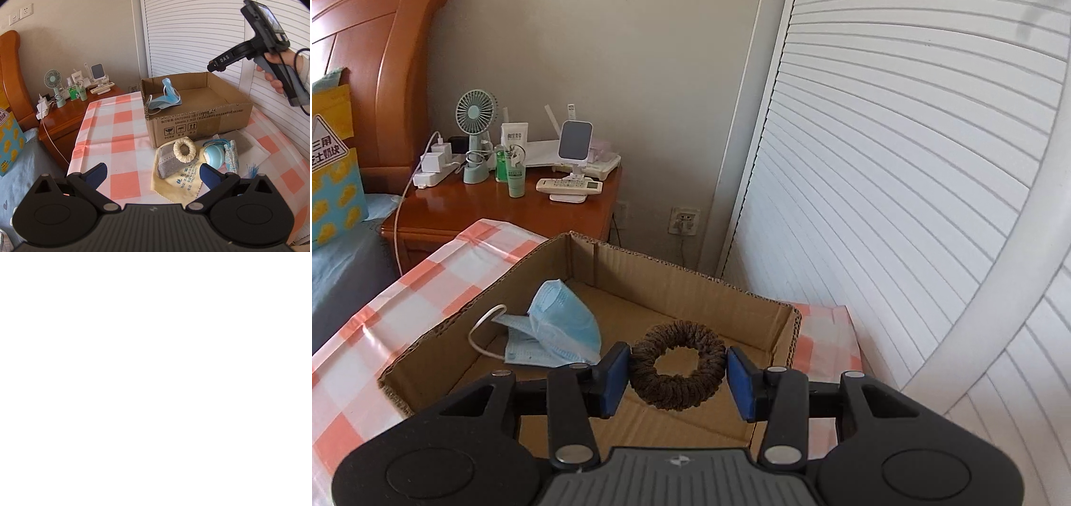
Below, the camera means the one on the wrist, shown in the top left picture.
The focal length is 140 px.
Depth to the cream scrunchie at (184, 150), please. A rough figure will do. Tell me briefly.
The depth is 27 centimetres.

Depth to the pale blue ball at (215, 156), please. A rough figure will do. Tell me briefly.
The depth is 23 centimetres.

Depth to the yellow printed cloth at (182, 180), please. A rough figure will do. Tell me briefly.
The depth is 24 centimetres.

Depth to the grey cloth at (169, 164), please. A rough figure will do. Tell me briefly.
The depth is 25 centimetres.

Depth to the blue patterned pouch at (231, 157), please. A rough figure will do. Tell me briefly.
The depth is 22 centimetres.

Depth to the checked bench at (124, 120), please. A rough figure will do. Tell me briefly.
The depth is 41 centimetres.

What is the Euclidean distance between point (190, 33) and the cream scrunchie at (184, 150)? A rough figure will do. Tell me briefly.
I get 63 centimetres.

